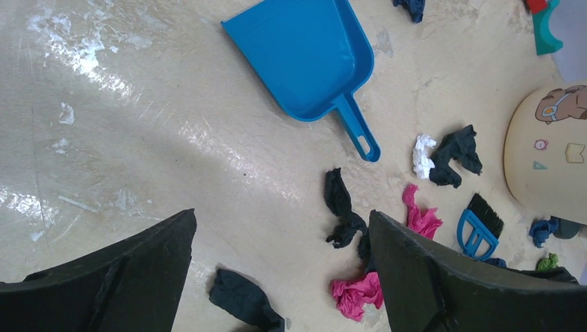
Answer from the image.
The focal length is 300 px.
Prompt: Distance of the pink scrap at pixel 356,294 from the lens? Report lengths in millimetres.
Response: Its depth is about 322 mm.

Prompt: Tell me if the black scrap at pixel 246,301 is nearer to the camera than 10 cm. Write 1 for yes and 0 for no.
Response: 0

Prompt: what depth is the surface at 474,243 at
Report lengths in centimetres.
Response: Approximately 45.4 cm.

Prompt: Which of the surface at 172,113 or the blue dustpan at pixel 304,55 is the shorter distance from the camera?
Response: the surface at 172,113

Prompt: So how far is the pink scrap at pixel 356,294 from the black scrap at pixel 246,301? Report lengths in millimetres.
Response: Around 121 mm.

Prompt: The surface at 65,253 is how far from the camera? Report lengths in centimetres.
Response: Its depth is about 21.7 cm.

